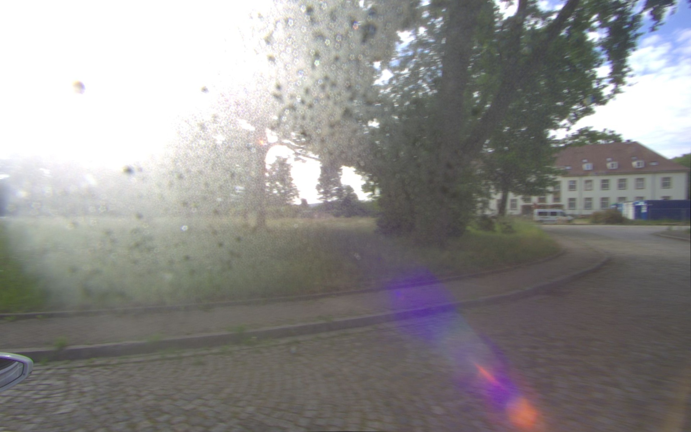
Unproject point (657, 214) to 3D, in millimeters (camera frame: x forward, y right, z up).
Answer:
(47554, 41891, 1019)

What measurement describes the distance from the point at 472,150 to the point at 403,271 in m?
6.14

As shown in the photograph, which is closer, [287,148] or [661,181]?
[287,148]

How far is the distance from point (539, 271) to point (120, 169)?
97.5 ft

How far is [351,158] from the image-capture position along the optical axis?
6.47 m

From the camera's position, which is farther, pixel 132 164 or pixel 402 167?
pixel 132 164

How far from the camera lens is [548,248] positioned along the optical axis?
13257 millimetres

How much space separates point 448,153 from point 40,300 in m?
10.7

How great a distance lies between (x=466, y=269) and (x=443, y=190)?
3892mm

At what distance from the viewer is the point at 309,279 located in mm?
6783

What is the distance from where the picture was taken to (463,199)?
13.4 metres

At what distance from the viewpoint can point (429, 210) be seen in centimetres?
1213

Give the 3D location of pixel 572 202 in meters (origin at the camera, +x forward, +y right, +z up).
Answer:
(78.04, 50.04, 4.22)

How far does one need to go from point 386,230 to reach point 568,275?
11.3m

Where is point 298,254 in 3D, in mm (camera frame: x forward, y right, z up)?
(9989, -1326, -858)

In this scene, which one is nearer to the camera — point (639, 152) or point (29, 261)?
point (29, 261)

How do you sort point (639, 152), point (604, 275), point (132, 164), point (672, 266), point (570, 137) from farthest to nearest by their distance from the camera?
point (639, 152)
point (570, 137)
point (132, 164)
point (672, 266)
point (604, 275)

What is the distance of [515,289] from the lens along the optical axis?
7.21m

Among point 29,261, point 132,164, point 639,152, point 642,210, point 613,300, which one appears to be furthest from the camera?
point 639,152

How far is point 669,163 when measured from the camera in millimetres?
72142

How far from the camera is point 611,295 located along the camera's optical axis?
6.97 meters

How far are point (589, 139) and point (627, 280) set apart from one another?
93.7 feet

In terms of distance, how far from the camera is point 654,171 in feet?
235
